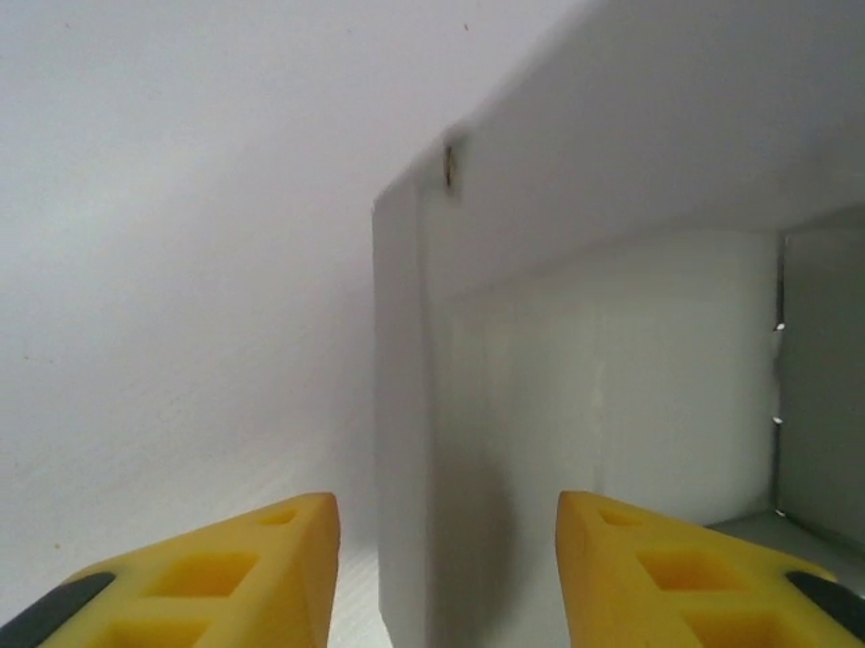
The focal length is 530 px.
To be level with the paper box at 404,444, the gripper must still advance 53 millimeters.
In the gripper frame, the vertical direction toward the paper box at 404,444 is down.
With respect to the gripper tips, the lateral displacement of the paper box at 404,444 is 10 millimeters left.
